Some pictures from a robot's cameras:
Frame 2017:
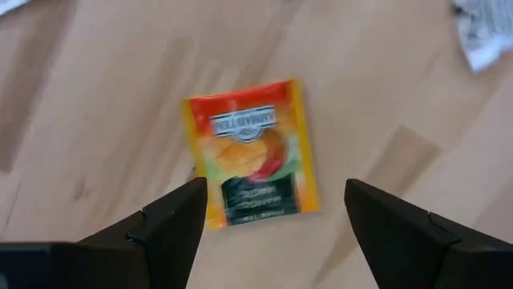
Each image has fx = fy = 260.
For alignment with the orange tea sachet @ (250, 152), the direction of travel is left.
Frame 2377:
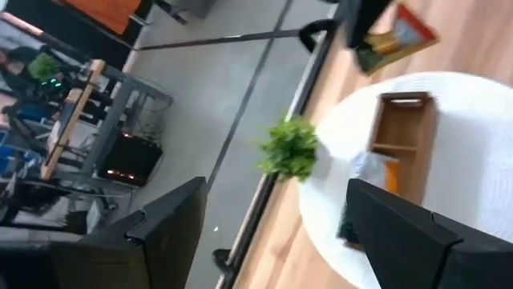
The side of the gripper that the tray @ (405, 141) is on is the right.
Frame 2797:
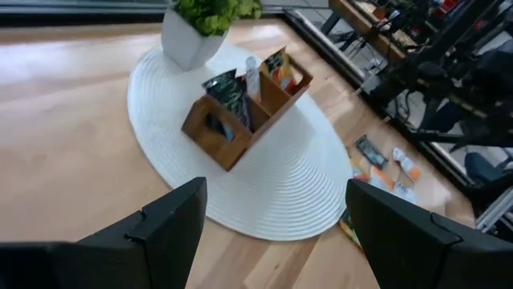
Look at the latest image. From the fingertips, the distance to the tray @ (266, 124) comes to 23 cm.
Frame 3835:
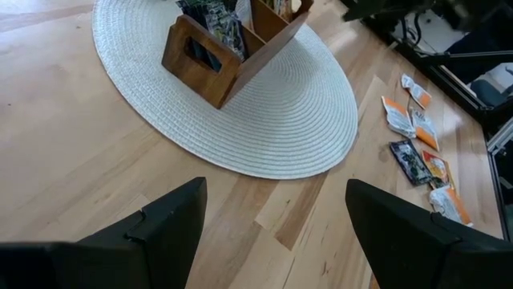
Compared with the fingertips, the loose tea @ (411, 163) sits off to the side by 23 cm to the right.
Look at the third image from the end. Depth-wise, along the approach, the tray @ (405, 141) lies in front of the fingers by 29 cm.
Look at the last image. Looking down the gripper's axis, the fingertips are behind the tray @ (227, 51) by 16 cm.
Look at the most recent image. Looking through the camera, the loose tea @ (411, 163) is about 40 cm away.
